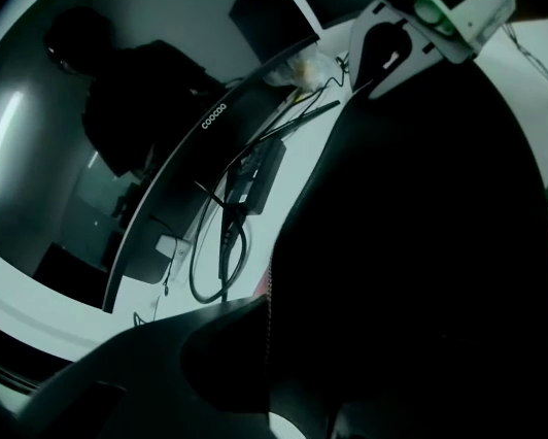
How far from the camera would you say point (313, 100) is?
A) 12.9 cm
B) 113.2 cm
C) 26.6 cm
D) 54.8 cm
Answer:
C)
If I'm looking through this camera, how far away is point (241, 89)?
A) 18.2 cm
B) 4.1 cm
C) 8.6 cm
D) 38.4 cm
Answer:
A)
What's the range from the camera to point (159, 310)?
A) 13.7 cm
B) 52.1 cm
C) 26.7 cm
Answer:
C)
